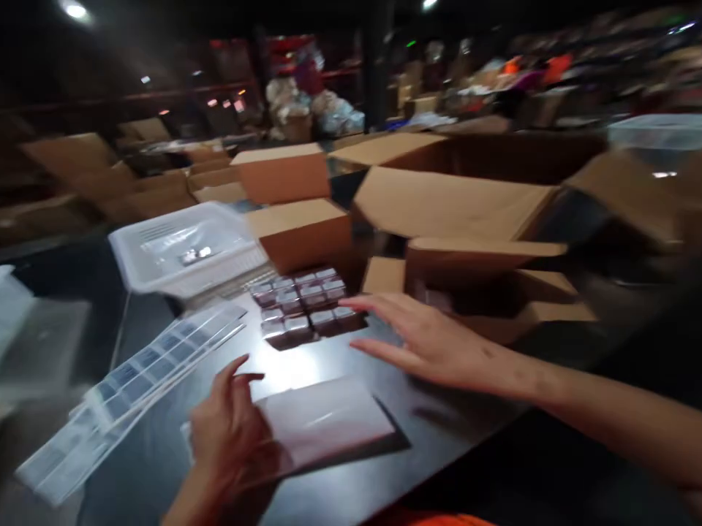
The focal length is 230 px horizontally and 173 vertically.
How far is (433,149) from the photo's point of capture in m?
0.740

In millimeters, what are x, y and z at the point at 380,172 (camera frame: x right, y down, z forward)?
(66, -279, 539)

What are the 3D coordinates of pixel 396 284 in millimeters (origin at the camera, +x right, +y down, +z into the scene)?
(71, 45, 385)

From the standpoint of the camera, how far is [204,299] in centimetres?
52.5

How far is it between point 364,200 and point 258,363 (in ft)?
1.604

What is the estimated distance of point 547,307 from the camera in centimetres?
33.3

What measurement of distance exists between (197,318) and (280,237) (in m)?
0.320

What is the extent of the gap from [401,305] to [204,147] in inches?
175.07

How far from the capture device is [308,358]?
39.0 cm

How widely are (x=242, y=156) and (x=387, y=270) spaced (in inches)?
16.28

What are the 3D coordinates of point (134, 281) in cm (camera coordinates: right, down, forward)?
(-44.5, 5.0, 43.1)

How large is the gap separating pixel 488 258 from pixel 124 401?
64.0 centimetres

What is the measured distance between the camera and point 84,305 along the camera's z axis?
747 mm

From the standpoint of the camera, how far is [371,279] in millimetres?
395

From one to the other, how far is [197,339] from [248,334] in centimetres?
10.0

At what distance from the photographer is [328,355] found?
1.290 feet

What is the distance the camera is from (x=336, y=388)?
287 mm

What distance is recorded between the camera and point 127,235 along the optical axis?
0.628 metres
